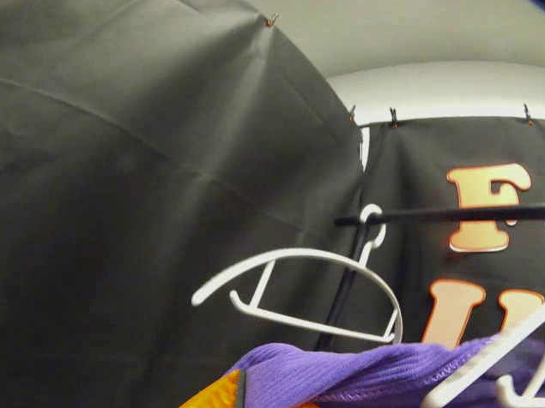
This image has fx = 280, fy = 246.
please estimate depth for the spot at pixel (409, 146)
95.4 centimeters
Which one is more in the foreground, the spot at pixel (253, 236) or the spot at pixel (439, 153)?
the spot at pixel (253, 236)
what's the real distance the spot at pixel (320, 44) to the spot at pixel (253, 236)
223.0 centimeters
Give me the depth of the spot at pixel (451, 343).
50.9 centimeters
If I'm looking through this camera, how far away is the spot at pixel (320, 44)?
197.4 centimeters
